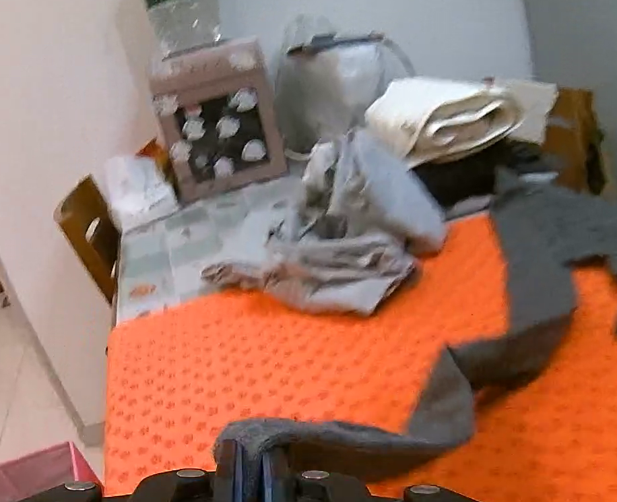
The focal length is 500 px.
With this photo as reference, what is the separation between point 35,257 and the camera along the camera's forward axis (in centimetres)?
130.1

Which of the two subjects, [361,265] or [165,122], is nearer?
[361,265]

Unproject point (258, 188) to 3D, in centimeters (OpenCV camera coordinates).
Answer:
(-11.2, -14.5, 116.1)

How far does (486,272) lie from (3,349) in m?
2.601

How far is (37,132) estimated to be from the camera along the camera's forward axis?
1.197m

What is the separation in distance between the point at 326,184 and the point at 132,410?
1.292 feet

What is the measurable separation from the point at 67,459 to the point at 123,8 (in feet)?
3.635

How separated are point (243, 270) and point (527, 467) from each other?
0.443 metres

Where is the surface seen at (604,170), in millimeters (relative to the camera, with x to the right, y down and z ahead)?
(773, -235, 1147)

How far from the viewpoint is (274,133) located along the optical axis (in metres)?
1.186

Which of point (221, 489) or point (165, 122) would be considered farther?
point (165, 122)

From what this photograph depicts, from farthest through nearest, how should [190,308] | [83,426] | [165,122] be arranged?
[83,426] > [165,122] > [190,308]

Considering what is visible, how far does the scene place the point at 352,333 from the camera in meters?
0.559

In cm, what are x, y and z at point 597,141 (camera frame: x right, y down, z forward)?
(78.1, -31.9, 118.6)

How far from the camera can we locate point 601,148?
1.179 meters

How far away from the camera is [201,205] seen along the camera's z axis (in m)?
1.133

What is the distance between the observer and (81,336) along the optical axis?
1418 millimetres

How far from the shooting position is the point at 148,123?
4.232 feet

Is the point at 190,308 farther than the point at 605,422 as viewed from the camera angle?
Yes

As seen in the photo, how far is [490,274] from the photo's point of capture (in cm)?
62.4

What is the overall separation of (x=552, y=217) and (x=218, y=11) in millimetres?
897

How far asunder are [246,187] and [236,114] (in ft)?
0.581

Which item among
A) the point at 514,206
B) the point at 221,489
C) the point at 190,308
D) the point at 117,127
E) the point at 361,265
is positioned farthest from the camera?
the point at 117,127
